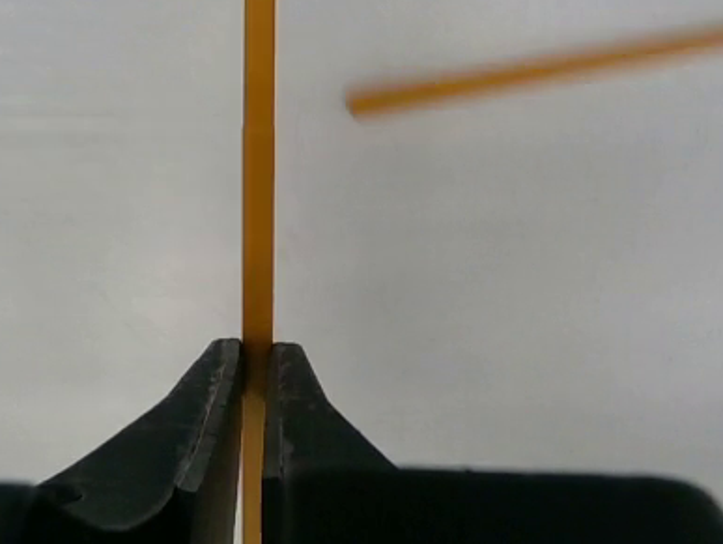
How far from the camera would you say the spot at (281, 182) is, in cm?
around 22.2 centimeters
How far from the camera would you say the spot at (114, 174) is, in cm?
around 21.2 centimeters
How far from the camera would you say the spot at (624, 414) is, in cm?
around 27.7 centimeters
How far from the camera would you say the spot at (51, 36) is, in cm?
around 19.5 centimeters
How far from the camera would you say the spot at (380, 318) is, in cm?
around 24.6 centimeters
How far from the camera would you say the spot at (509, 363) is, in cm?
around 26.1 centimeters
